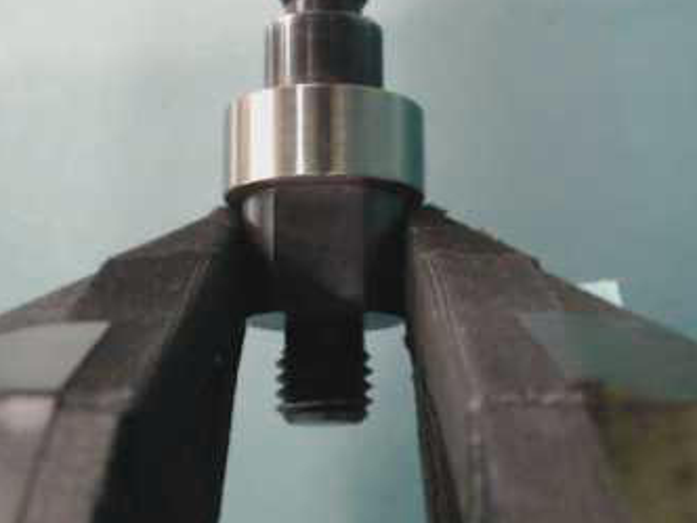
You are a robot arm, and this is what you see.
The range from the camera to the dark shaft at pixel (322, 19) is 16 centimeters.
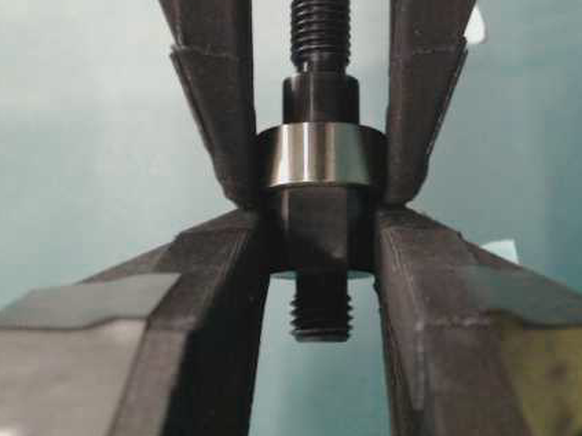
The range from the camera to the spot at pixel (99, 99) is 29 centimeters.
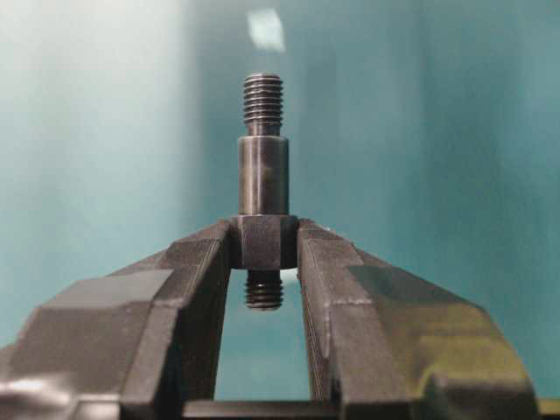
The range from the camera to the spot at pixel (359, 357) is 7 centimeters.
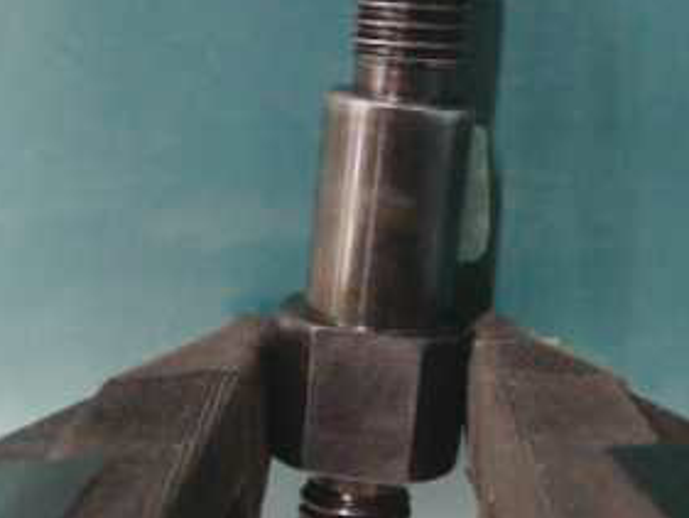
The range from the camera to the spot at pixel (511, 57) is 15 centimeters.
